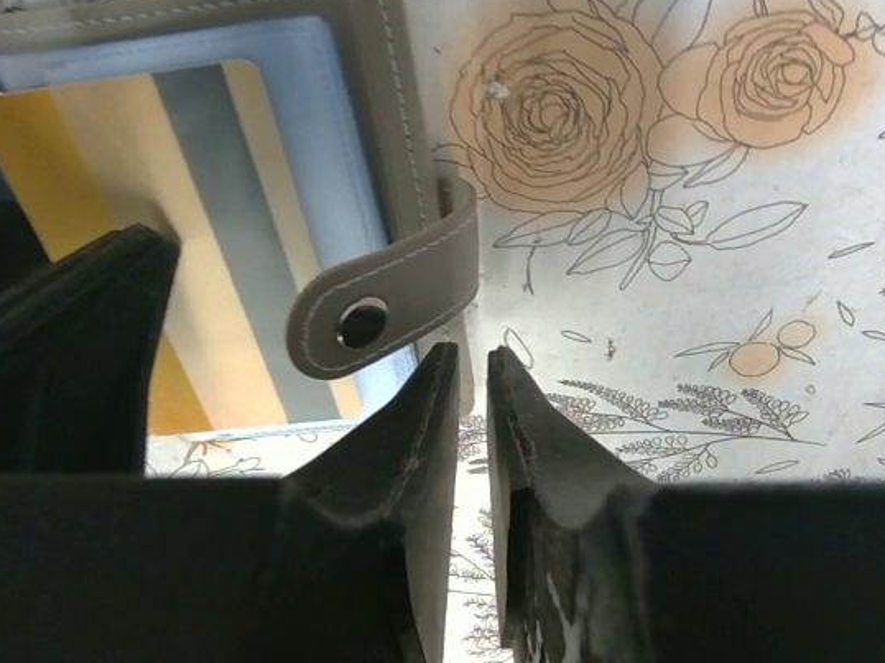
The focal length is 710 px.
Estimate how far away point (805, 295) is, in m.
0.157
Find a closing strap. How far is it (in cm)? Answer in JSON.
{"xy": [389, 293], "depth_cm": 12.6}
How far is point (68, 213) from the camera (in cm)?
13.8
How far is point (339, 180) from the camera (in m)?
0.136
